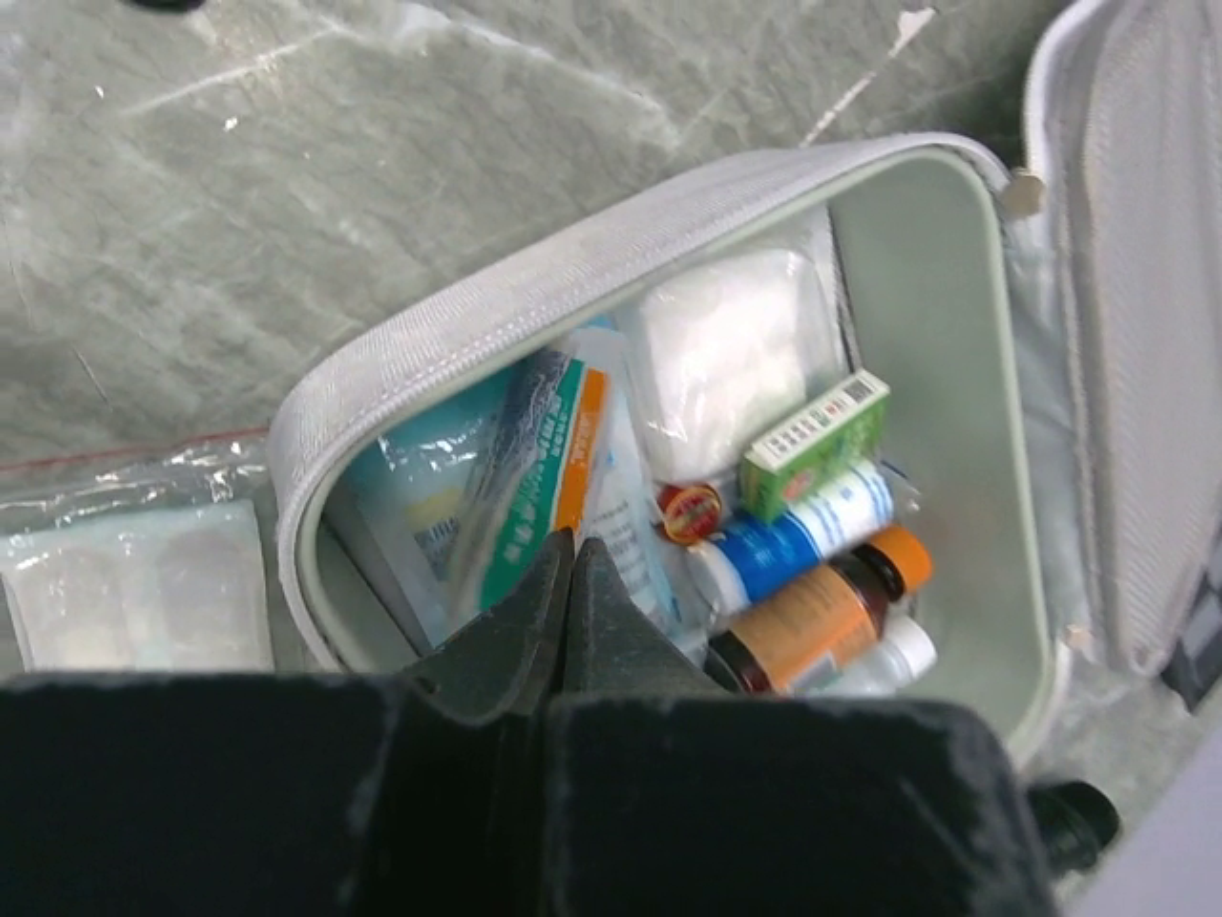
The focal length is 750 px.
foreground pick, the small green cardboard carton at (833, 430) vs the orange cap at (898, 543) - the small green cardboard carton
